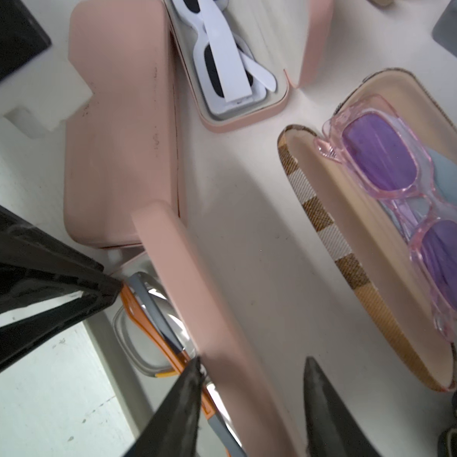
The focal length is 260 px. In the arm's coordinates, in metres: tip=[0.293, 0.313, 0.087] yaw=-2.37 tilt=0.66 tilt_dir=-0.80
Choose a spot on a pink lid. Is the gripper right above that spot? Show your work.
Pink lid: at (216, 317)
Where the gripper would land: (247, 373)
Gap right in the picture ≈ -0.011 m
Gap up in the picture ≈ 0.019 m
Picture right, in the arm's axes = (cos(yaw), sin(yaw)) = (cos(-2.37), sin(-2.37)) = (-0.717, -0.697)
Picture up, in the arm's axes = (-sin(yaw), cos(yaw)) = (0.697, -0.717)
Move = gap right · picture right + gap up · picture up = -0.011 · (-0.717, -0.697) + 0.019 · (0.697, -0.717) = (0.021, -0.006) m
New position = tip + move = (0.293, 0.313) + (0.021, -0.006) = (0.314, 0.307) m
Distance to move = √(0.021² + (-0.006)²) = 0.022 m
Lined up (within 0.02 m)? 0.022 ≥ 0.02, so no
